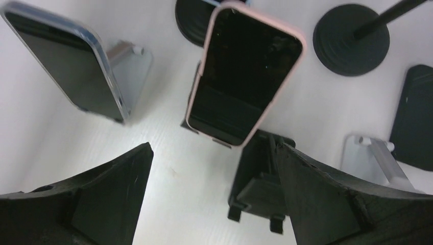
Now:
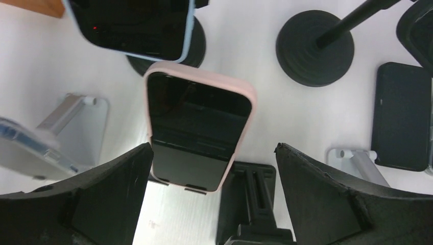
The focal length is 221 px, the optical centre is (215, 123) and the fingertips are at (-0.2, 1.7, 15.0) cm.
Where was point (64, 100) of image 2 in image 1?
[116, 45]
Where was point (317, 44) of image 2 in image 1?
[354, 34]
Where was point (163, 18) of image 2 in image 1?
out of view
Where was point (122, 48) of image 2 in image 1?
out of view
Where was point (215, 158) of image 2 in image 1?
[250, 105]
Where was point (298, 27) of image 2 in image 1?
[338, 17]
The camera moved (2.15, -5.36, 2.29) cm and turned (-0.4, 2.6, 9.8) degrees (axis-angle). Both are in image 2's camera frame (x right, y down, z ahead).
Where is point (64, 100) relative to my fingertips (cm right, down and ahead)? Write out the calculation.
Same point in image 1: (116, 45)
Lens distortion: small
Corrected for the turn = (116, 45) rotated by (0.4, -2.6, -9.8) degrees = (91, 61)
Shift in y = 61 - 100 = -39 px
Pixels from centre = 61 - 123 = -62 px
Depth = (focal length × move down - pixels from centre × move ahead) / shift = (221 × (-5.36) - (-62) × 2.29) / (-39) = (-1184.56 - (-141.98)) / (-39) = -1042.58 / (-39) = 26.7 cm
Right of the camera ≈ -18.5 cm
Down from the camera ≈ -2.7 cm
Offset = (right, down, depth) - fingertips = (-18.5, -2.7, 26.7) - (-0.2, 1.7, 15.0) = (-18.3, -4.4, 11.7) cm
If I closed now, would that point be between the fingertips? no
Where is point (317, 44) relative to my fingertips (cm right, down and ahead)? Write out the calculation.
Same point in image 1: (354, 34)
Lens distortion: small
Corrected for the turn = (354, 34) rotated by (0.4, -2.6, -9.8) degrees = (324, 13)
Shift in y = 13 - 44 = -31 px
Pixels from centre = 13 - 123 = -110 px
Depth = (focal length × move down - pixels from centre × move ahead) / shift = (221 × (-5.36) - (-110) × 2.29) / (-31) = (-1184.56 - (-251.9)) / (-31) = -932.66 / (-31) = 30.1 cm
Right of the camera ≈ 14.1 cm
Down from the camera ≈ -10.9 cm
Offset = (right, down, depth) - fingertips = (14.1, -10.9, 30.1) - (-0.2, 1.7, 15.0) = (14.3, -12.6, 15.1) cm
If I closed now, would that point be between the fingertips? no
